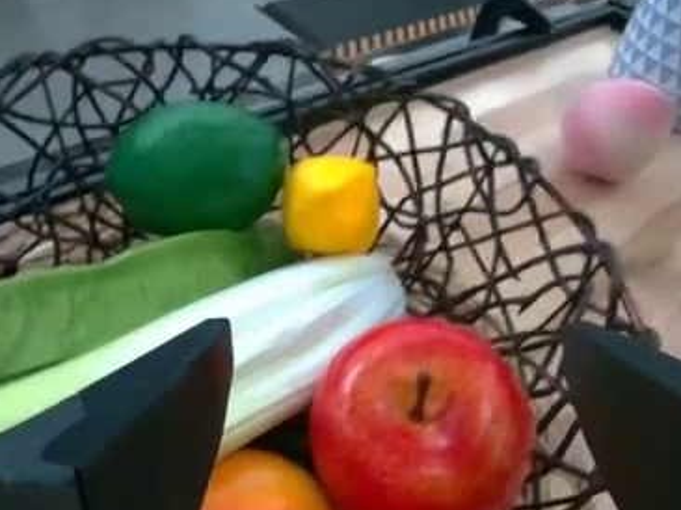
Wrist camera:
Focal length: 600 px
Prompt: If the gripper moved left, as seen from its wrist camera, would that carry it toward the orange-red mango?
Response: Yes.

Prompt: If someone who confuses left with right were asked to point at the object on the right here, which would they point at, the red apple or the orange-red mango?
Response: The orange-red mango.

